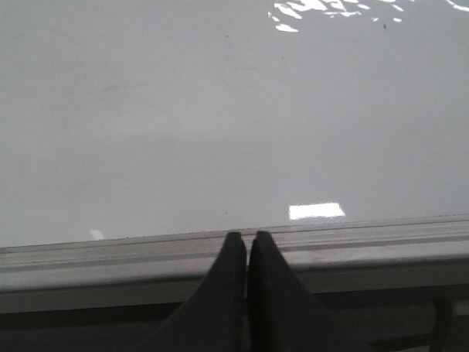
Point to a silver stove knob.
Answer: I can't spot any silver stove knob.
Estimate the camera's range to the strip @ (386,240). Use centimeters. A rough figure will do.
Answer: 18 centimeters
